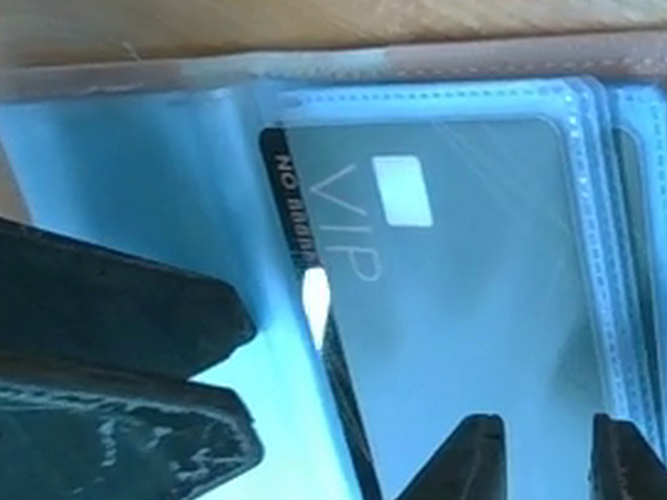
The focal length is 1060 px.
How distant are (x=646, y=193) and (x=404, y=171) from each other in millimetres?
37

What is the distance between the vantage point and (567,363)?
6.07 inches

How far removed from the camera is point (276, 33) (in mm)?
176

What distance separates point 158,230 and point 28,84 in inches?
1.69

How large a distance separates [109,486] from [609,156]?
0.279 ft

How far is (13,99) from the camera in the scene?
8.59 inches

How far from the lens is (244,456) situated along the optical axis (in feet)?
0.527

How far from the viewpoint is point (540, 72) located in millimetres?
147

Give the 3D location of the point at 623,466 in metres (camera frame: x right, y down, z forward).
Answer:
(0.032, 0.024, 0.113)

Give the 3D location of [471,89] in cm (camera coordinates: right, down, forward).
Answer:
(1.9, -2.2, 14.6)

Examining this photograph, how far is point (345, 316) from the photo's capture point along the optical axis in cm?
17.9

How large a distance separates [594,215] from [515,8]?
0.031 m

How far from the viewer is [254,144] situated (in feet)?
0.579

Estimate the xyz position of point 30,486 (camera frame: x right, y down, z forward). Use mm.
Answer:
(-41, 33, 157)

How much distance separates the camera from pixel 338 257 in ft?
0.569

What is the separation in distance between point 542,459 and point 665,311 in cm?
3.5

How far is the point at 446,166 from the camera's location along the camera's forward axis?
0.498ft

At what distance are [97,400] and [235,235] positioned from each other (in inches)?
1.82
